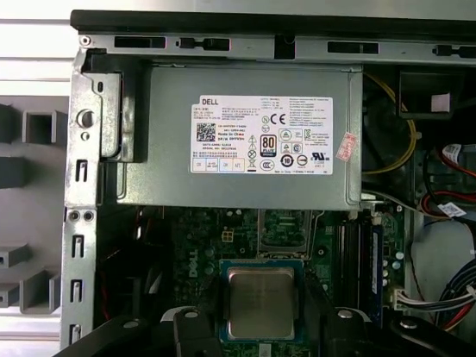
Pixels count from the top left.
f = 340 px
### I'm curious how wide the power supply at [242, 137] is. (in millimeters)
I'd estimate 77 millimeters.

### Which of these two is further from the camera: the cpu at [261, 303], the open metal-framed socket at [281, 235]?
Probably the open metal-framed socket.

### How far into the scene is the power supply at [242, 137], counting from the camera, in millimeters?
Somewhere near 186 millimeters.

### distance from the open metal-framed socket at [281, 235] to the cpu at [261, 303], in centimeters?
About 18 centimeters apart.

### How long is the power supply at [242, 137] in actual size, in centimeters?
About 12 centimeters, I think.

